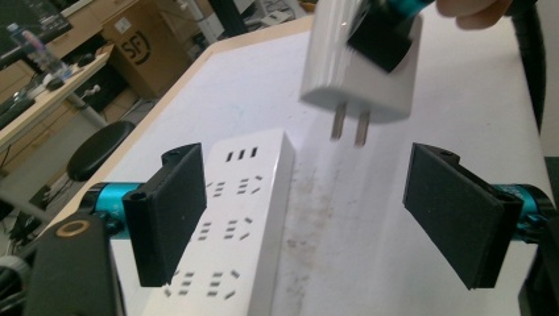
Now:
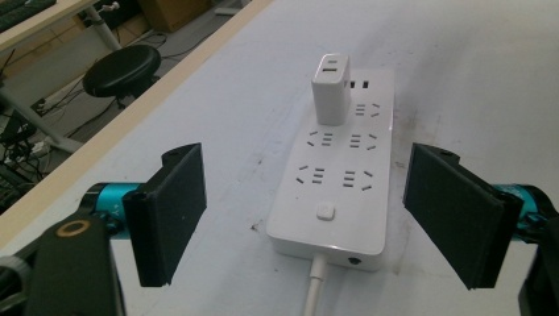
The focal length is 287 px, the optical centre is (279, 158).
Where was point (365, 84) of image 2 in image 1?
[254, 152]
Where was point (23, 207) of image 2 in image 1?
out of view
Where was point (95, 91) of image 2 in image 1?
[77, 176]
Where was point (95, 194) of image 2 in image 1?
on the gripper
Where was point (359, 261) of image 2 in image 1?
out of view
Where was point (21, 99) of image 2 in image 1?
[20, 197]
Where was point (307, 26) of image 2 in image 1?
[227, 87]
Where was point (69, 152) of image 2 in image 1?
hidden
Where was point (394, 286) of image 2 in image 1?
out of view
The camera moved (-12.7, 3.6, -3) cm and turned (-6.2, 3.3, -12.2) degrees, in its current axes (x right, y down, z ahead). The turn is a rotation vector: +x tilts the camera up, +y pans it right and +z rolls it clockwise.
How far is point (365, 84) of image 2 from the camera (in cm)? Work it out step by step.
Match in image 1: (254, 152)
Lens distortion: small
With the camera's turn undone = (254, 152) rotated by (6.2, -3.3, 12.2) degrees = (242, 114)
Shift in x = 242 - 365 = -123 px
Pixels from centre = 242 - 279 = -37 px
Depth = (focal length * move right - pixels from centre * move ahead) / shift = (287 * (-12.7) - (-37) * (-3)) / (-123) = (-3644.9 - 111) / (-123) = -3755.9 / (-123) = 30.5 cm
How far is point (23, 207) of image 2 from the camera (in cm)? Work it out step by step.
Match in image 1: out of view, so can't triangulate
Estimated depth ~ 35.6 cm
